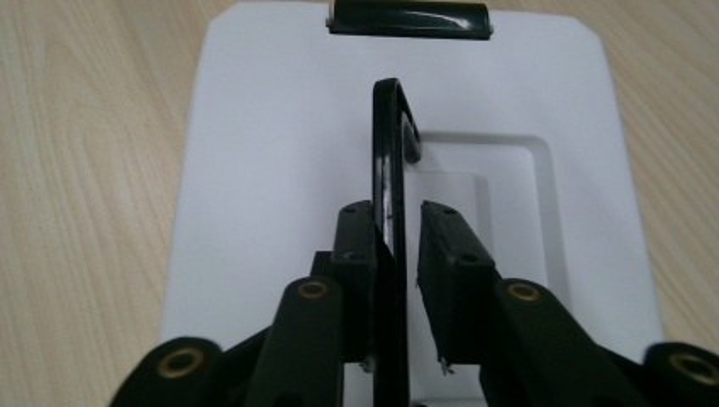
Question: Range to pixel (211, 102)? No need to be exact.
Answer: 0.14 m or so.

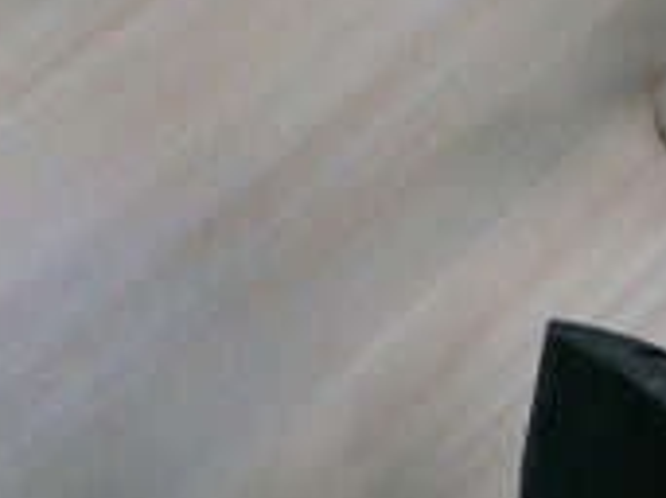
Question: Range to pixel (344, 410)? No need to be exact.
Answer: 0.14 m or so.

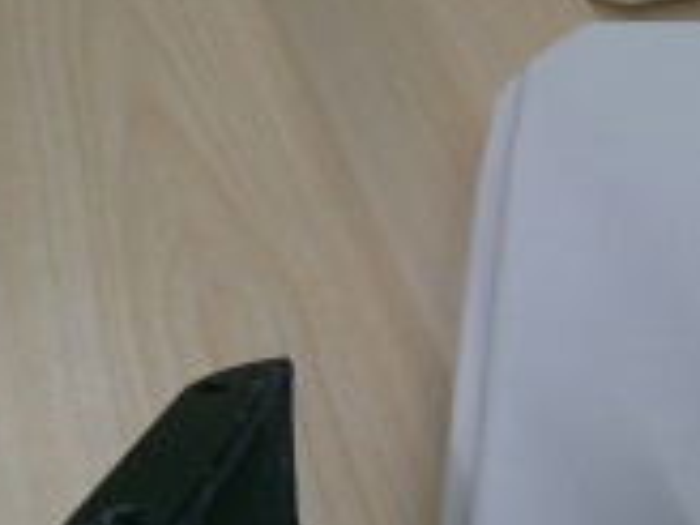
Question: Range to pixel (305, 279)? No need to be exact.
Answer: 0.19 m or so.

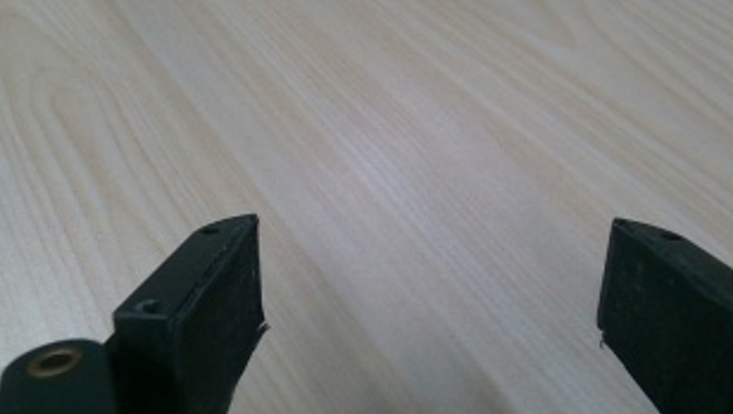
Question: Range to pixel (189, 248)? No need to be exact.
Answer: 0.08 m or so.

